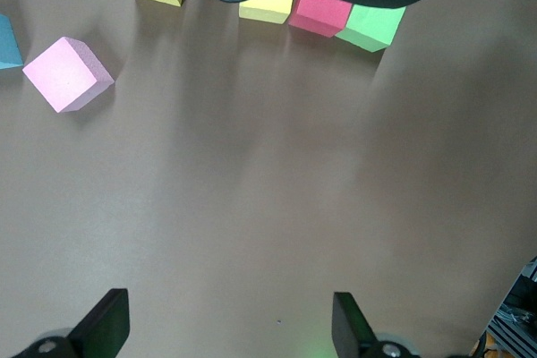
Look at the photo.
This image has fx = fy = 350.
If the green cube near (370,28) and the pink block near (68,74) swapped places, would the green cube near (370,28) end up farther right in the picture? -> no
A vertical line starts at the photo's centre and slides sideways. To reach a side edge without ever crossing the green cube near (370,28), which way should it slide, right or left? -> left
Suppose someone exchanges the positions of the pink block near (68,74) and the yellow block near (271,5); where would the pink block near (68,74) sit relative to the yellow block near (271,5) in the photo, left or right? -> right
